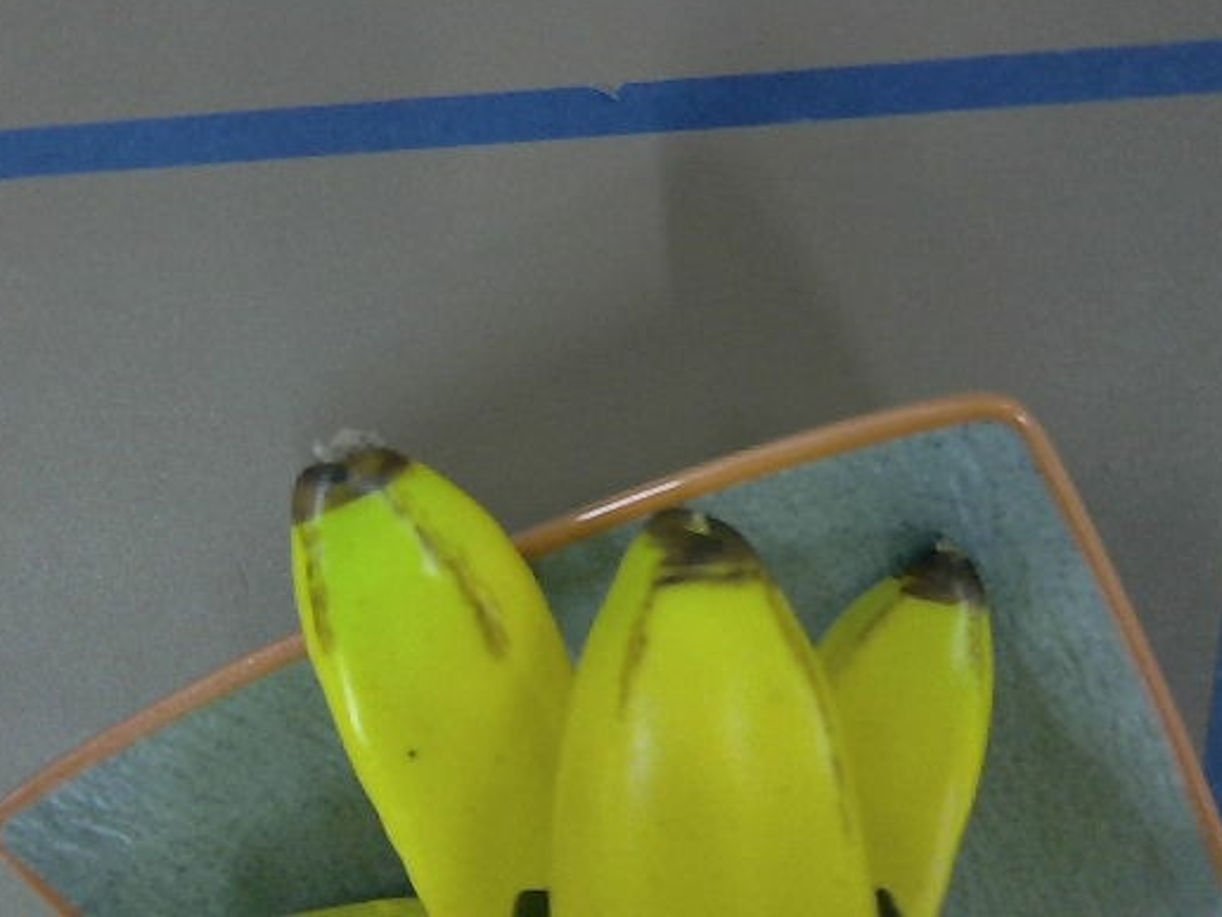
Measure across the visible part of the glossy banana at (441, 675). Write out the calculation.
Physical span ≈ 3.6 cm
Edges: (332, 717), (558, 631)
Span in pixels = √((558 − 332)² + (717 − 631)²) = 242 px
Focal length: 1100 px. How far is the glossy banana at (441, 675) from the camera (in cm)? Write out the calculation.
Depth = focal length × physical span / span in pixels = 1100 × 3.6 / 242 = 16.4 cm
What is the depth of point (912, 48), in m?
0.212
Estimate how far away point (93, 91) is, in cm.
22.4
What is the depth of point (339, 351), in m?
0.241
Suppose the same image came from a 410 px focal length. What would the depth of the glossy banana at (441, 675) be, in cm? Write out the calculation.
Depth = focal length × physical span / span in pixels = 410 × 3.6 / 242 = 6.1 cm
